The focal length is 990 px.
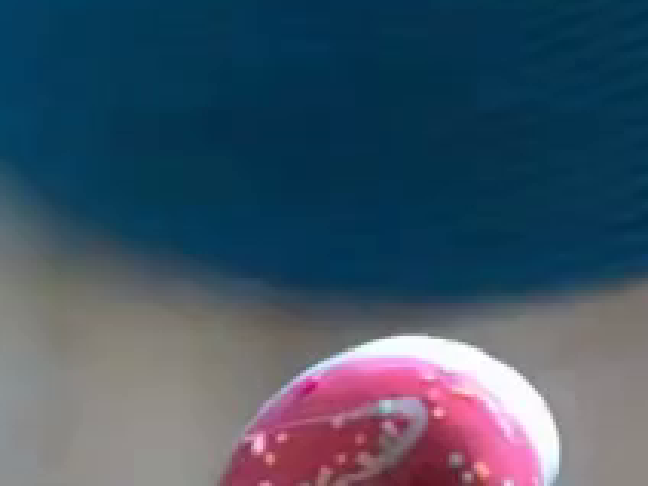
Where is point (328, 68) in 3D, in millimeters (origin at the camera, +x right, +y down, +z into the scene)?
(1, -34, 202)

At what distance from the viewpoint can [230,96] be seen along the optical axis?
208 mm

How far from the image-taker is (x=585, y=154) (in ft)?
0.582

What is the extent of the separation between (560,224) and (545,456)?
7.8cm

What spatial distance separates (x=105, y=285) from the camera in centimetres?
20.3

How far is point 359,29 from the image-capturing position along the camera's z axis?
20.3 centimetres

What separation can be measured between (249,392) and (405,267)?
0.037m

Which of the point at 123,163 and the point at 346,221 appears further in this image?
the point at 123,163

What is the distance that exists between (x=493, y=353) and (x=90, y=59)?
0.366 ft

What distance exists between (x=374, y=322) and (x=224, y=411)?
3.3 cm

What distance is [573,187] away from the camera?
0.576 ft

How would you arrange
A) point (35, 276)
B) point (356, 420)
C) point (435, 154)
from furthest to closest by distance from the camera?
point (35, 276) > point (435, 154) > point (356, 420)

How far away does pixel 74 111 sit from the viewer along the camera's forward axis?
8.66 inches

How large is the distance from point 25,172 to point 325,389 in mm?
133

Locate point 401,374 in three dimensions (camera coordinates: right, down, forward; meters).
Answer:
(0.008, 0.014, 0.104)

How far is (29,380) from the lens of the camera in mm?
202

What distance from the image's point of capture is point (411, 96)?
194mm

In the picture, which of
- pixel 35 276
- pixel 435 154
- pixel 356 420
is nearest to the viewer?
pixel 356 420

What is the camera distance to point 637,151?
0.175 meters

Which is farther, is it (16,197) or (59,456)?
(16,197)

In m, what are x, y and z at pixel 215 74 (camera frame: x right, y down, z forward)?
(-0.022, -0.034, 0.211)

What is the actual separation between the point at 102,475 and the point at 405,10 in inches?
4.23
